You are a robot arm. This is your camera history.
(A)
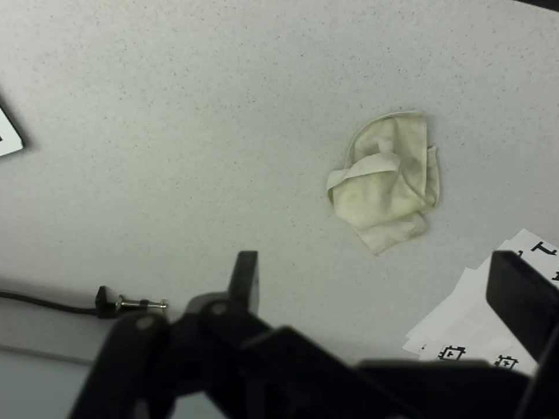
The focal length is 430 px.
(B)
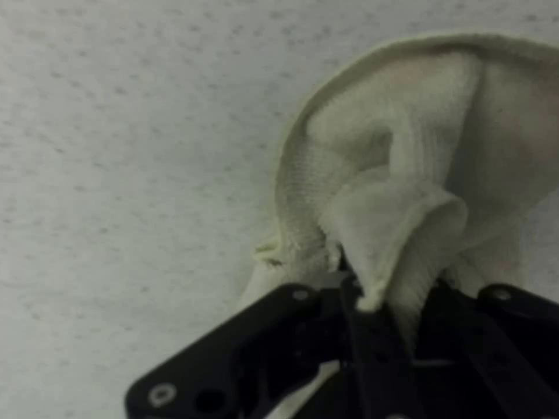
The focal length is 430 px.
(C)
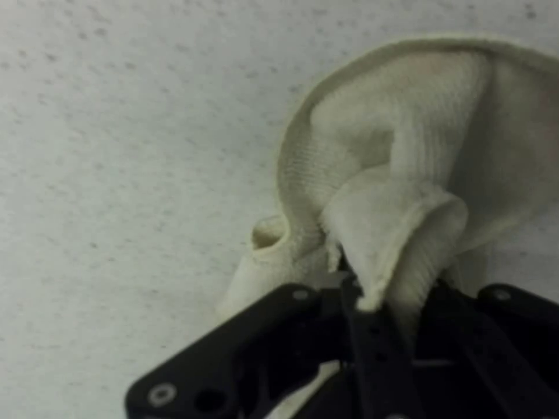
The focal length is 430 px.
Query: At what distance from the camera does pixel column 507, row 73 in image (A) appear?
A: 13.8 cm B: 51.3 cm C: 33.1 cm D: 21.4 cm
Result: B: 51.3 cm
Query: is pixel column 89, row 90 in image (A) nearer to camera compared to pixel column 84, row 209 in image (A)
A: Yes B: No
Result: A: Yes
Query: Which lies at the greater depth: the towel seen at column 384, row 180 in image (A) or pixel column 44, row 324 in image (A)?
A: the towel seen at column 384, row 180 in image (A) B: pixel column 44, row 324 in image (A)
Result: B: pixel column 44, row 324 in image (A)
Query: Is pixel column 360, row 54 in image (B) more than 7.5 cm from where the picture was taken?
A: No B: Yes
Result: B: Yes
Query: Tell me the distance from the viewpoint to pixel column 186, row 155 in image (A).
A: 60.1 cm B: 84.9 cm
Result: A: 60.1 cm
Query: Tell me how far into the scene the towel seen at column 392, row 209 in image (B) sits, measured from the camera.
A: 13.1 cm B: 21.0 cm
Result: A: 13.1 cm
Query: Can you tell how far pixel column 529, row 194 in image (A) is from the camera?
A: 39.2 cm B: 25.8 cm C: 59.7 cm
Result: C: 59.7 cm
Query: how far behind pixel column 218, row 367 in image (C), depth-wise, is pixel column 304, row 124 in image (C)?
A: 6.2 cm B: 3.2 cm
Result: A: 6.2 cm
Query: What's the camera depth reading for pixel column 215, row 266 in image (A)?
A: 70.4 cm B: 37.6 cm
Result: A: 70.4 cm
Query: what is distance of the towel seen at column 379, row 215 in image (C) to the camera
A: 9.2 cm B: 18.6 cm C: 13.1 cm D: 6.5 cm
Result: C: 13.1 cm
